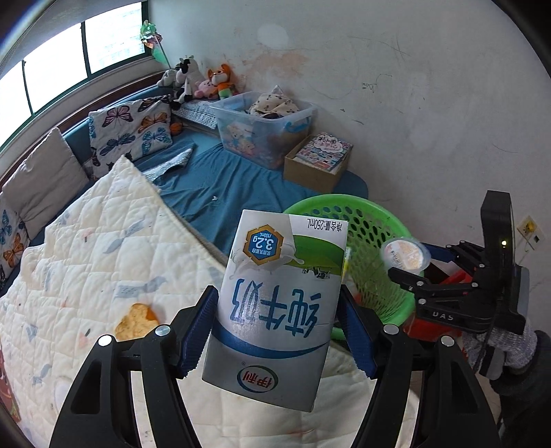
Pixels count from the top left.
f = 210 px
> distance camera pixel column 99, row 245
27.1 centimeters.
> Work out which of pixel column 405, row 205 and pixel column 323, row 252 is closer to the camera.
Pixel column 323, row 252.
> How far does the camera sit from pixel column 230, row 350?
9.3 centimeters.
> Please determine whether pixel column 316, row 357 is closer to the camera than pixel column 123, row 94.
Yes.
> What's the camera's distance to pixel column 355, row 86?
64.6 centimeters.
